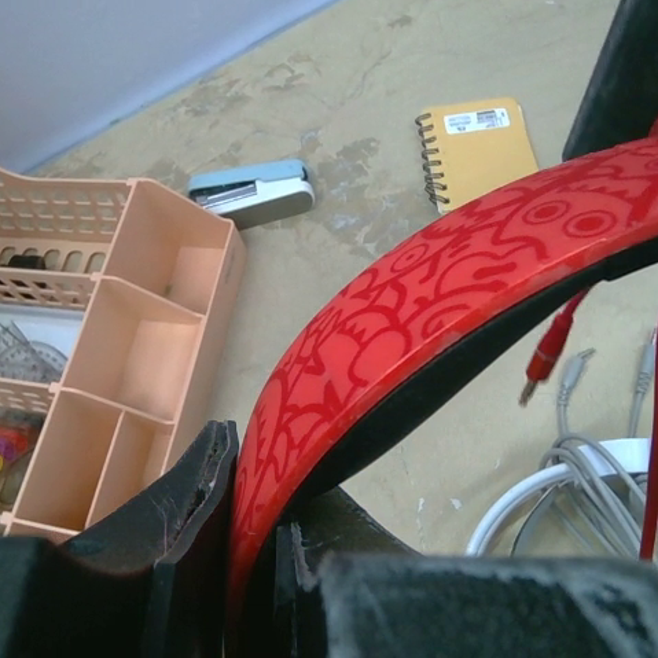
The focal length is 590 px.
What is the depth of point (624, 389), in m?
0.38
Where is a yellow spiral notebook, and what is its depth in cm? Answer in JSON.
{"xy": [475, 143], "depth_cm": 47.5}
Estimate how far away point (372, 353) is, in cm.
7.6
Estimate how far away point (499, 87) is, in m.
0.51
